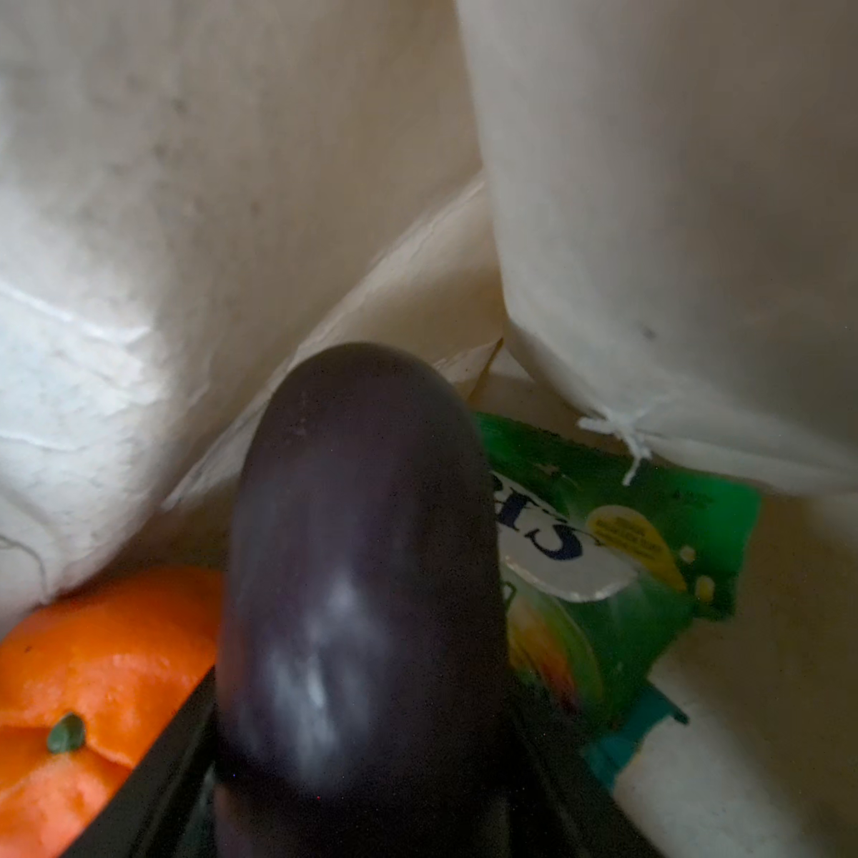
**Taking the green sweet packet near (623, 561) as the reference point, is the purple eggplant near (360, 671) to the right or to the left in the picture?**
left

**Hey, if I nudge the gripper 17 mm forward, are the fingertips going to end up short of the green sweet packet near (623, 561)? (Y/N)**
Y

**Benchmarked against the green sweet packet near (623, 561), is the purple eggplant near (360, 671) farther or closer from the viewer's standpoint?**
closer

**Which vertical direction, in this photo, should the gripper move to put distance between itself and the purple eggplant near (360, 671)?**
down

